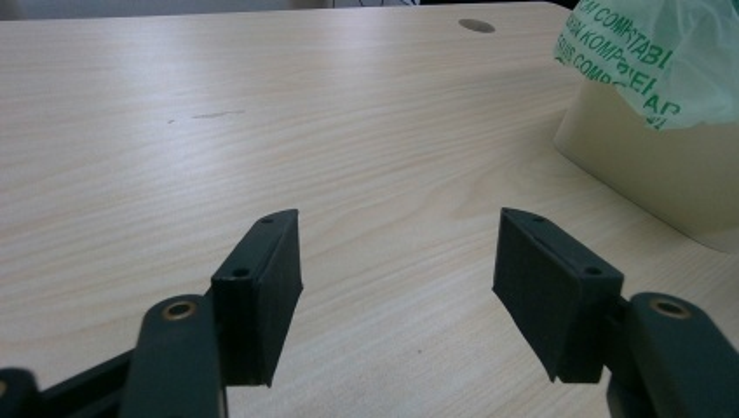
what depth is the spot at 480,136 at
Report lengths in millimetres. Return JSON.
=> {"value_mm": 297}
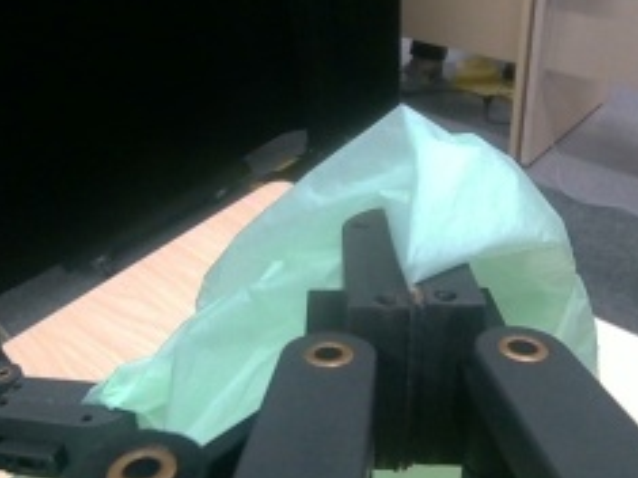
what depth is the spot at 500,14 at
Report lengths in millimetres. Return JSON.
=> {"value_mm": 1651}
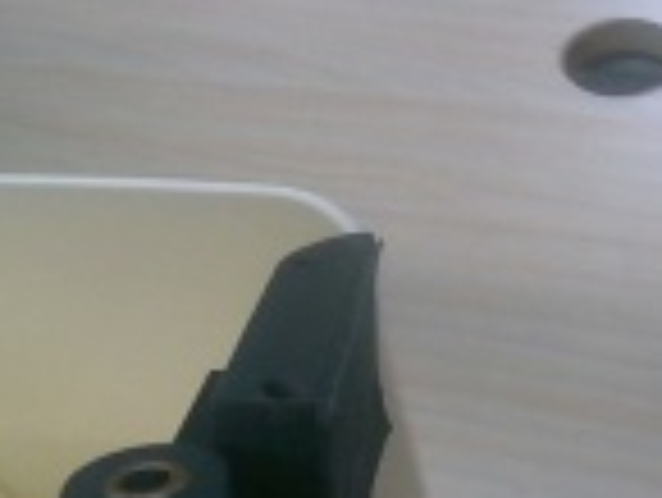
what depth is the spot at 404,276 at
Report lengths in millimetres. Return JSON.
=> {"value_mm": 352}
